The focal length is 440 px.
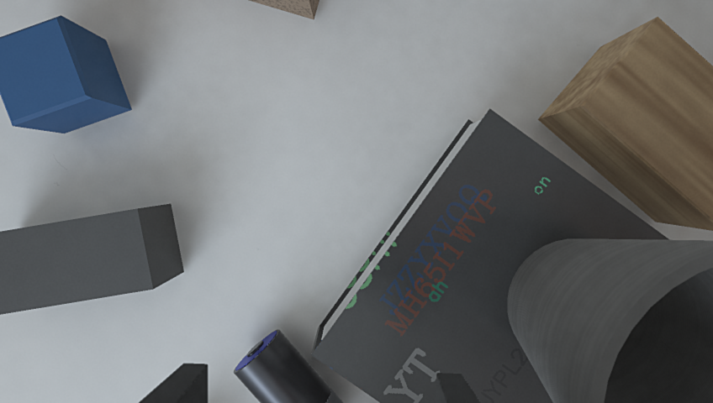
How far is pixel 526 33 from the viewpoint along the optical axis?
20.0 centimetres

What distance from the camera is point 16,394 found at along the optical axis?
0.209m

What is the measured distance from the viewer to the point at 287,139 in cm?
20.2

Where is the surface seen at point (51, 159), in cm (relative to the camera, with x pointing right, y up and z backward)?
(-14.1, 2.0, -20.2)

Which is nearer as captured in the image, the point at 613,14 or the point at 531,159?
the point at 531,159

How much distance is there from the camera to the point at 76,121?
190 millimetres

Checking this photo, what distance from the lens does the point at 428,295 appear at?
173 millimetres

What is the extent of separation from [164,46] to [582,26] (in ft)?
0.625

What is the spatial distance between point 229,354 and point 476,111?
0.533 ft

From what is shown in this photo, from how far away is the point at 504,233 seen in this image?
0.172m

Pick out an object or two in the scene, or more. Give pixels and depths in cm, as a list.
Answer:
- battery (282, 374): 18.4 cm
- cup (599, 310): 10.1 cm
- cube (59, 77): 16.8 cm
- block (87, 258): 17.3 cm
- book (463, 269): 17.3 cm

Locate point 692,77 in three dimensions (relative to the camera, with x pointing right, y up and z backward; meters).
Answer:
(0.124, 0.046, -0.162)

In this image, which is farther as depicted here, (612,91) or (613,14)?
(613,14)

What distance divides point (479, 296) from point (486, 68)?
0.338ft

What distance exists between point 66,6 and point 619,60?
0.234 meters

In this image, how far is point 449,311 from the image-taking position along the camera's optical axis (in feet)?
0.570

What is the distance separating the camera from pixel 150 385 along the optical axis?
0.209 m
